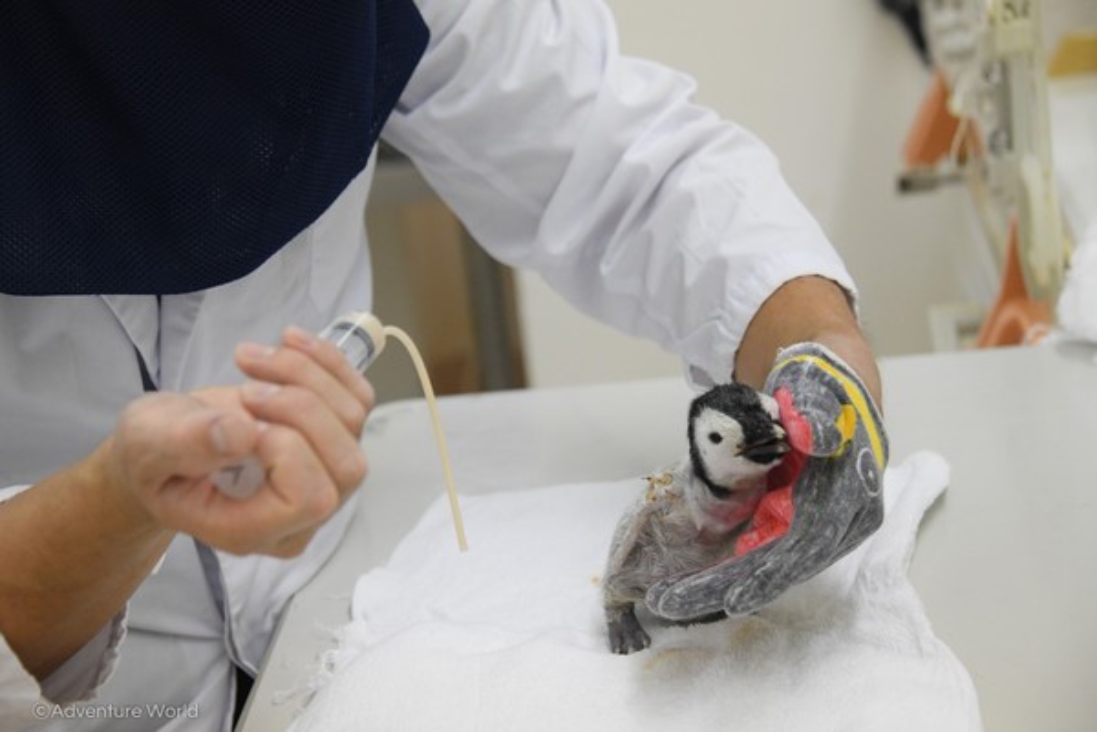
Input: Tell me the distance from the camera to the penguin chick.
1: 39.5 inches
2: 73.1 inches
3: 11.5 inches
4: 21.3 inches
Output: 1
